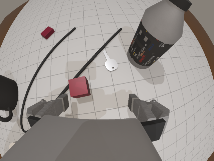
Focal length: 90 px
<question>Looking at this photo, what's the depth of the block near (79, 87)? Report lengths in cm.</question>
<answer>13.1 cm</answer>
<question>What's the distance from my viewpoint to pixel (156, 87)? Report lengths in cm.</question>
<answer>16.8 cm</answer>
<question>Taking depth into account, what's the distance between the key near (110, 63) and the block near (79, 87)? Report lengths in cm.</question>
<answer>7.7 cm</answer>
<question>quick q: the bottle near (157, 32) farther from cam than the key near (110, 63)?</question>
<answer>no</answer>
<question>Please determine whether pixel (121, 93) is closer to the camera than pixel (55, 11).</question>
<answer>yes</answer>
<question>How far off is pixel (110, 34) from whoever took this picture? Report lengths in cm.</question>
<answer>19.6 cm</answer>
